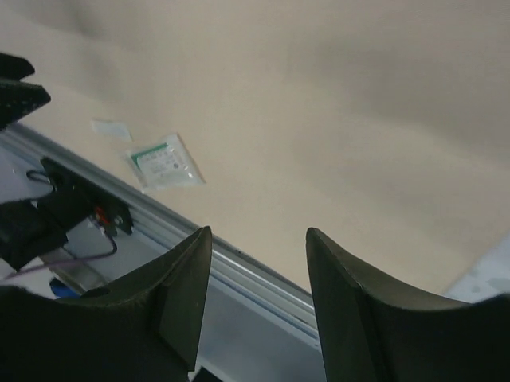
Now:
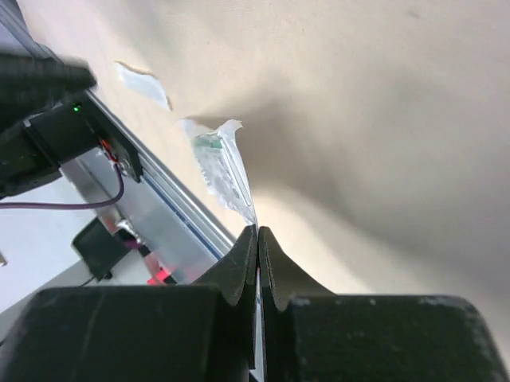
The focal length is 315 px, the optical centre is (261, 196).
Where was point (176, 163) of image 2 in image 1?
[162, 199]
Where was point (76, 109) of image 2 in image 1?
[73, 187]
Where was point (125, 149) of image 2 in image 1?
[118, 206]
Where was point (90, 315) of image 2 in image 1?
on the gripper
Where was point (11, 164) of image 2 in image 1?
[33, 235]
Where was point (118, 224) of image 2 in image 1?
hidden
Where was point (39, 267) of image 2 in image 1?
out of view
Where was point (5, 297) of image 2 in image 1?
out of view
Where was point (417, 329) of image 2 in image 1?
on the gripper
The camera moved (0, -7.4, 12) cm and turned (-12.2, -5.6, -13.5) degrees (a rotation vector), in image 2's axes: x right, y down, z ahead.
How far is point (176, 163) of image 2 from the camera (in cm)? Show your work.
In image 1: (162, 199)
Lens distortion: small
Corrected for the turn = (162, 199) rotated by (12.2, 5.6, 13.5) degrees = (202, 112)
Shift in y = 112 − 163 = -51 px
Pixels from centre = 112 − 196 = -84 px
Depth = (focal length × move down − pixels from centre × move ahead) ÷ shift = (315 × (-7.4) − (-84) × 12) ÷ (-51) = (-2331 − (-1008)) ÷ (-51) = -1323 ÷ (-51) = 25.9 cm
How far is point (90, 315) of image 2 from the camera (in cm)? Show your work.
In image 1: it moves with the camera, so can't triangulate
Estimated depth ≈ 3.2 cm
